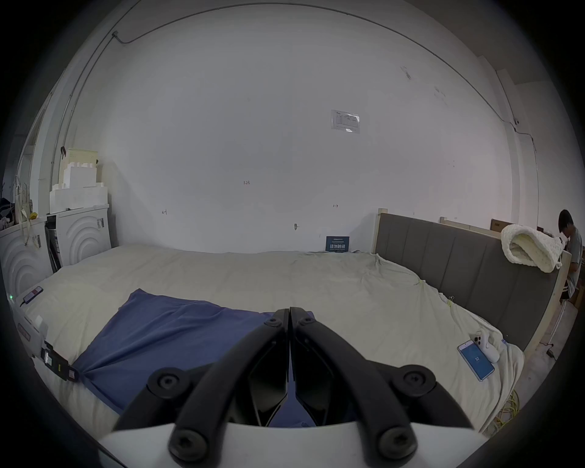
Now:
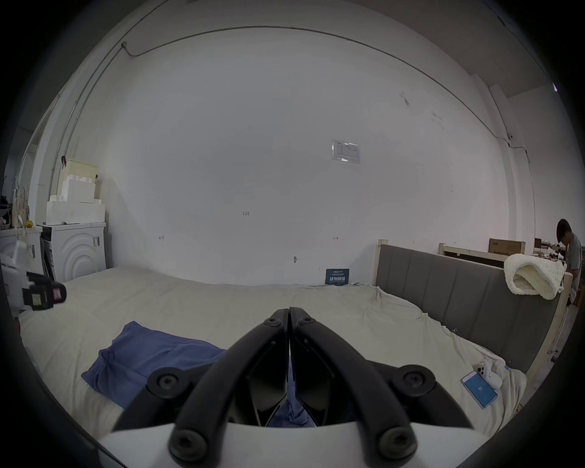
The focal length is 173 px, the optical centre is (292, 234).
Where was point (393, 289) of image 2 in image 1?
[391, 256]
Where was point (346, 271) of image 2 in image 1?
[346, 238]
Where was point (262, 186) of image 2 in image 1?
[262, 155]
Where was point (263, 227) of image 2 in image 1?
[263, 195]
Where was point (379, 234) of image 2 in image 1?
[379, 204]
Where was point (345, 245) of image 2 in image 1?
[345, 213]
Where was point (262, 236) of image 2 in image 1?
[263, 204]
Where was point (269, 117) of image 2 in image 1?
[268, 89]
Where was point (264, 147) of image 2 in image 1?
[263, 118]
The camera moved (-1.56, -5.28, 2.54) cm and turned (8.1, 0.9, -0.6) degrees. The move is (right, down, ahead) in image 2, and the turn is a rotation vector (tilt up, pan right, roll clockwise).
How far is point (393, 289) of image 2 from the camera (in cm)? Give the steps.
Match in image 1: (391, 256)
Lens distortion: too large to triangulate
Estimated depth ≈ 89.3 cm
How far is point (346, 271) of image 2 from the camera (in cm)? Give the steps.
Match in image 1: (346, 238)
Lens distortion: small
Without the rotation = (346, 238) rotated by (-8.1, -0.9, 0.6) degrees = (344, 263)
Parallax in y = 263 - 271 = -8 px, too small to triangulate
Estimated depth ≈ 119.4 cm
